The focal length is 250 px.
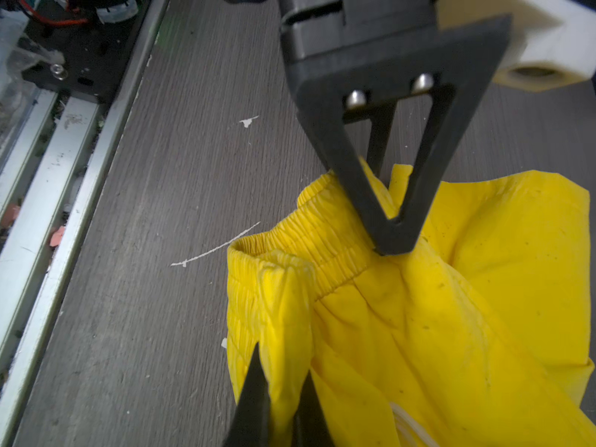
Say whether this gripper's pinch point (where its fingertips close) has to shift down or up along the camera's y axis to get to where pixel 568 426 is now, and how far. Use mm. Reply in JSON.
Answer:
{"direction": "down", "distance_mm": 38}

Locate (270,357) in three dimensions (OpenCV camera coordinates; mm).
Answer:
(-7, 34, 67)

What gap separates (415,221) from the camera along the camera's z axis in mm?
104

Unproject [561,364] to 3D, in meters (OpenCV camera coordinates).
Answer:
(0.171, 0.085, 0.164)

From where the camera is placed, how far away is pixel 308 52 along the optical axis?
0.246ft

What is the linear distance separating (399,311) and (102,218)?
21.4cm

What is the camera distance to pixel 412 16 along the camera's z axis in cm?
7.1

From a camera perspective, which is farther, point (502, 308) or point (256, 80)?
point (256, 80)

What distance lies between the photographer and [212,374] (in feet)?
0.599

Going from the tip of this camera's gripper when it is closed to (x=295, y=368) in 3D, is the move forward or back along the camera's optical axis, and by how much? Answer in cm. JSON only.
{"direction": "back", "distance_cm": 2.7}

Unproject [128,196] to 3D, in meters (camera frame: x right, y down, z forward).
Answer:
(-0.136, -0.020, 0.198)

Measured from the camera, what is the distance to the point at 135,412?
16.4cm

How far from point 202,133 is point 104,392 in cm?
19.8

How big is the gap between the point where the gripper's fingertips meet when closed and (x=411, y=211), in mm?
74

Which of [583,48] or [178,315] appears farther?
[178,315]

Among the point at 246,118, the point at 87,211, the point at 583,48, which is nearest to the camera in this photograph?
the point at 583,48

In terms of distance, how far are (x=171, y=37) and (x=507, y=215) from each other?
34.4 cm

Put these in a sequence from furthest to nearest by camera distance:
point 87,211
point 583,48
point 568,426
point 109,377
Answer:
point 87,211, point 109,377, point 568,426, point 583,48

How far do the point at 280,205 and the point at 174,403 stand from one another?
16.1cm

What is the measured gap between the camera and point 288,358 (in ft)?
0.217

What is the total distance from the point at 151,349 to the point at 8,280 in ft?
0.334

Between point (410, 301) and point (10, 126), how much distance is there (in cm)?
29.6

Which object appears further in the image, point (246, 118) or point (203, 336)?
point (246, 118)

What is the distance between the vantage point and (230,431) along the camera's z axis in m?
0.060

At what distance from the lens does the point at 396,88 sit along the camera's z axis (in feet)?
0.262

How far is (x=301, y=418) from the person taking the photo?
0.219 feet

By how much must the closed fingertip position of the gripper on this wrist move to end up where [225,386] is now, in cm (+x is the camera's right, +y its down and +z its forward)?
(-5.1, 6.1, 8.9)
